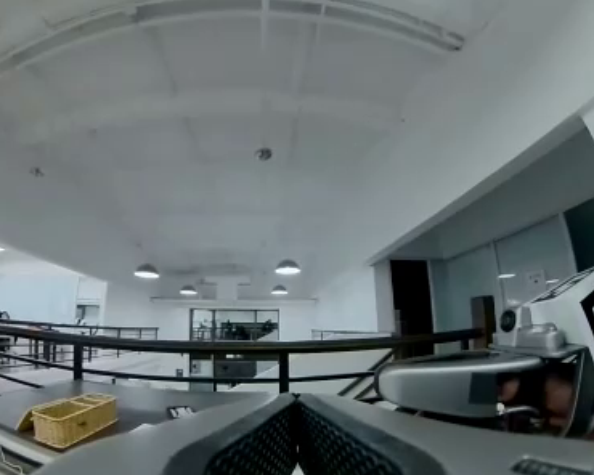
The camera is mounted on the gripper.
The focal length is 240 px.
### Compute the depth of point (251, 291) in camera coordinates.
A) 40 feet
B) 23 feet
B

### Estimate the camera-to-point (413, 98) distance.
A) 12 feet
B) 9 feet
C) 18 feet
B

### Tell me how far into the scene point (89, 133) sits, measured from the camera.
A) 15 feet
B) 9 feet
B

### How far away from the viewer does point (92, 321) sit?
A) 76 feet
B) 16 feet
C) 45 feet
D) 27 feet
B

